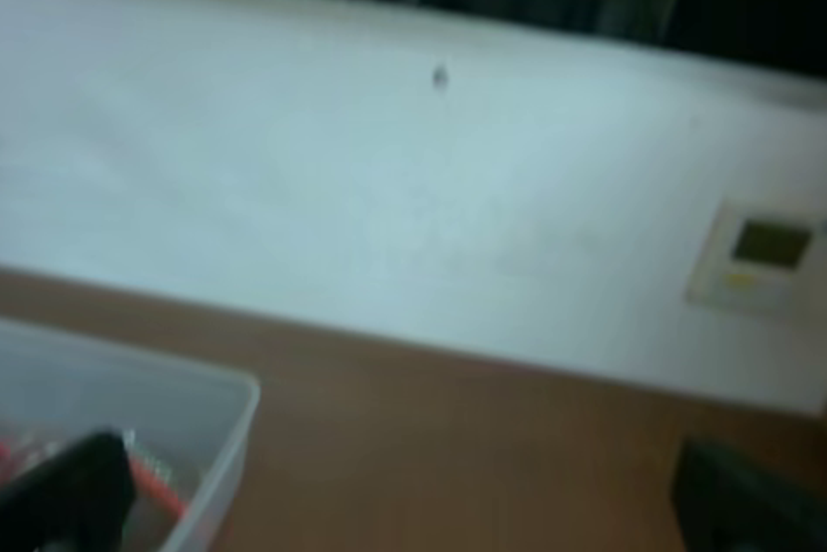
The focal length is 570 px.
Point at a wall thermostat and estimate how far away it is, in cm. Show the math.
Pixel: (763, 247)
Edges: (703, 250), (810, 267)
Apparent size = √((810 - 703)² + (267 - 250)²) = 108 px
True size ≈ 12.6 cm
Depth = focal length · true size / apparent size = 570 · 12.6 / 108 = 66.5 cm
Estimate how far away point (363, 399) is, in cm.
63.1
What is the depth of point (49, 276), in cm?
75.1
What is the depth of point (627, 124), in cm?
61.5
